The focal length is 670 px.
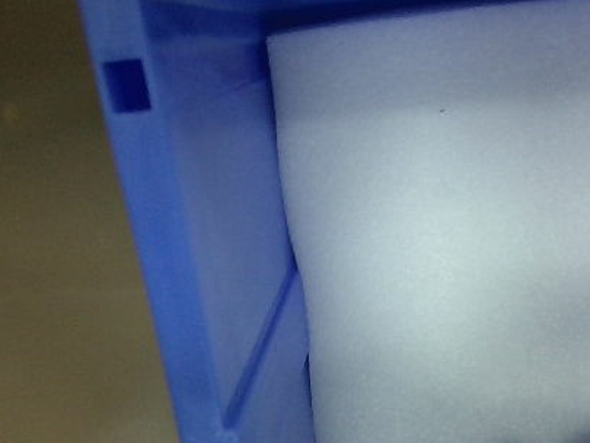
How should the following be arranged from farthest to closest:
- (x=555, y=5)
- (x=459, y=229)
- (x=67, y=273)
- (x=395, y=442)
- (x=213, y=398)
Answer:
(x=67, y=273) > (x=395, y=442) > (x=459, y=229) > (x=555, y=5) > (x=213, y=398)

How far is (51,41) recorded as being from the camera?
279 millimetres

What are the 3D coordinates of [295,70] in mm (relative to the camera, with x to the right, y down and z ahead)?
(0, -51, 232)

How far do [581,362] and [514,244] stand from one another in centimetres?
5.5

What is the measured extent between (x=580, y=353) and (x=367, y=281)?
0.09 meters

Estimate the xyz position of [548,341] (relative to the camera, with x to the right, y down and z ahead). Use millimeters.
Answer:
(96, 45, 248)

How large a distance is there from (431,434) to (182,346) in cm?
15.6

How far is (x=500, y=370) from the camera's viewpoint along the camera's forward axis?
25.4 centimetres

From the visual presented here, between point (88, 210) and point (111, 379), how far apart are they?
0.264ft

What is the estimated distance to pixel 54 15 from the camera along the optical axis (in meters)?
0.28

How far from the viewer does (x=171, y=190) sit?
0.14 m

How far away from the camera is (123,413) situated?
317mm

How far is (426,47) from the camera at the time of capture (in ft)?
0.74

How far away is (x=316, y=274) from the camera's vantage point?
0.842 feet

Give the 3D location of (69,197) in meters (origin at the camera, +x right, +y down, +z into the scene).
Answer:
(-0.096, -0.010, 0.293)

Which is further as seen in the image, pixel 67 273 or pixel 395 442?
pixel 67 273

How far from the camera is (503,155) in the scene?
231 mm

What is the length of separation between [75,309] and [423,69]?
0.609 feet

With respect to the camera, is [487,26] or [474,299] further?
[474,299]

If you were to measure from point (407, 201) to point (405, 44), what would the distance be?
2.12 inches

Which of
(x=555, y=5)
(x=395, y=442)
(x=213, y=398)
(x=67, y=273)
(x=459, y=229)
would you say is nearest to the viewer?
(x=213, y=398)

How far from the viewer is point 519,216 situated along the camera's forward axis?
23.6 centimetres

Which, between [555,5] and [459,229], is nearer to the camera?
[555,5]
